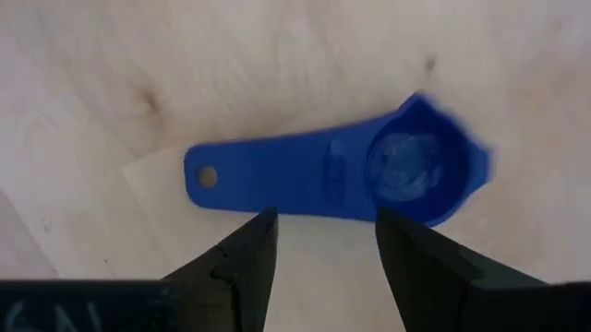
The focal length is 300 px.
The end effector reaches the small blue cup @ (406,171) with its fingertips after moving four centimetres to the right, one centimetre up and three centimetres forward.
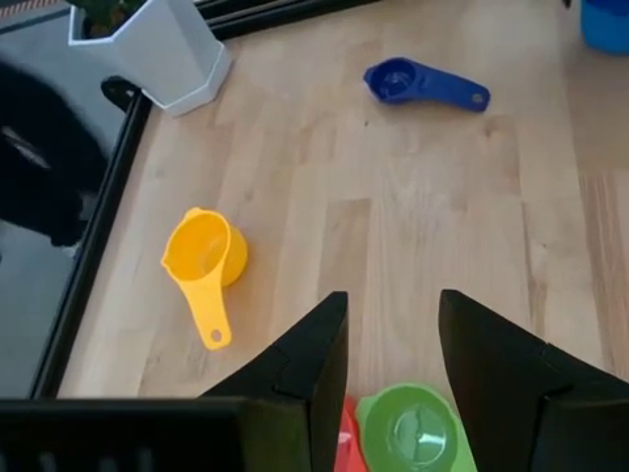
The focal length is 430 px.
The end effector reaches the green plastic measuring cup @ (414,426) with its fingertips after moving three centimetres to the right, eighteen centimetres down and fifteen centimetres forward.
